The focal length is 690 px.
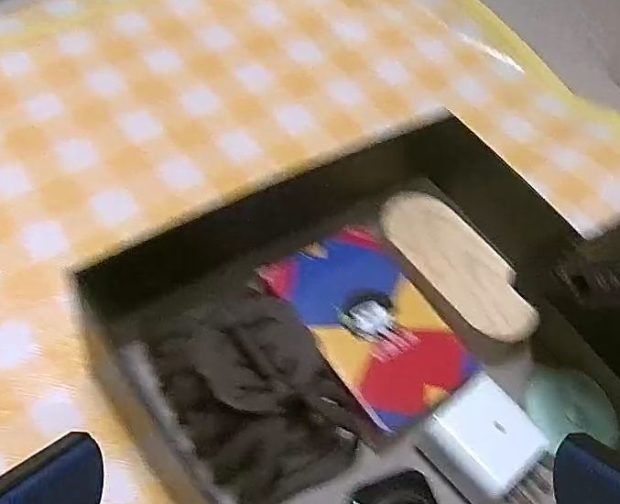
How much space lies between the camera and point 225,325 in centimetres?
25.4

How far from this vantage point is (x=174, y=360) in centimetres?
26.9

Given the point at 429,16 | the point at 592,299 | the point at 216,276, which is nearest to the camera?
the point at 592,299

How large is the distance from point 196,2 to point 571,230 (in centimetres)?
27.9

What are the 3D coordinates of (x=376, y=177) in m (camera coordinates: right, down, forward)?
(0.032, -0.036, 0.332)

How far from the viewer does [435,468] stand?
0.919 ft

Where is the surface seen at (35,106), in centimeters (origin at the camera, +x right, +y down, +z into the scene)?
(-15.2, -8.1, 35.2)

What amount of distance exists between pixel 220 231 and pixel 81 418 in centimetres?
9.7

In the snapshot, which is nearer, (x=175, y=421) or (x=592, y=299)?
(x=592, y=299)

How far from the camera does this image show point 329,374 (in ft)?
0.917

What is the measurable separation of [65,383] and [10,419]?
0.094 ft

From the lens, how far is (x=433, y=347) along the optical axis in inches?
11.69

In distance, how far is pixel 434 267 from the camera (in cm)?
32.1

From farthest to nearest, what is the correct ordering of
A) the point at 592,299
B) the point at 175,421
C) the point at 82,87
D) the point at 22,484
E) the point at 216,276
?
1. the point at 82,87
2. the point at 216,276
3. the point at 175,421
4. the point at 592,299
5. the point at 22,484

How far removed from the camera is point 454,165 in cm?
33.7

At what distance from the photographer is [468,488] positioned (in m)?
0.265

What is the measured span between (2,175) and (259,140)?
0.141 m

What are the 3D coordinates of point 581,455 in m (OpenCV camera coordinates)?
(0.052, 0.039, 0.120)

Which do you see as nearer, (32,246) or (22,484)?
(22,484)

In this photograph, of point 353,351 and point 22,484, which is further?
point 353,351

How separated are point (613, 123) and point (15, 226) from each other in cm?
36.7

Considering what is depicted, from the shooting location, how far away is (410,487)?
26.5 cm

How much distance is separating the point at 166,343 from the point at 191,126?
0.471ft
